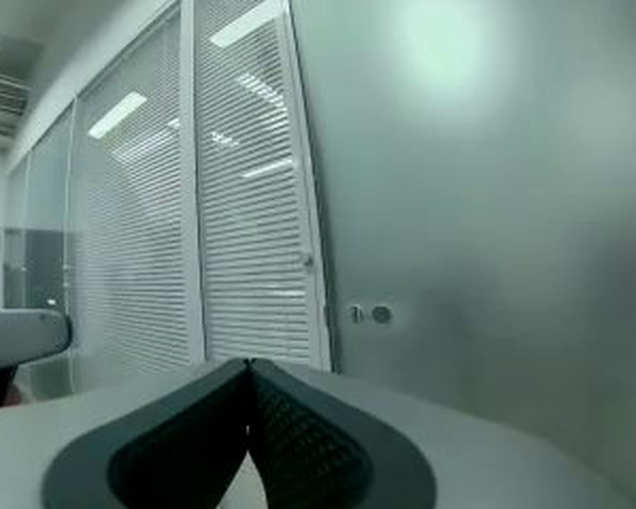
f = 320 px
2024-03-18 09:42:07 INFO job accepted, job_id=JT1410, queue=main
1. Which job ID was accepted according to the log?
JT1410
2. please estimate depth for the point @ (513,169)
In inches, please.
23.0 inches
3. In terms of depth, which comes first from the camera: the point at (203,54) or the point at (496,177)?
the point at (496,177)
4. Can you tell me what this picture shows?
A dark two-fingered gripper points towards tall glass panels with white horizontal blinds, beside a smooth grey-green panel in a room with a greenish tint.
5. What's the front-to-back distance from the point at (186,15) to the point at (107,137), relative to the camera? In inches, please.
10.4 inches
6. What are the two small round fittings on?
The smooth grey-green panel
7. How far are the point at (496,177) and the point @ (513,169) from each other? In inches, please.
1.5 inches
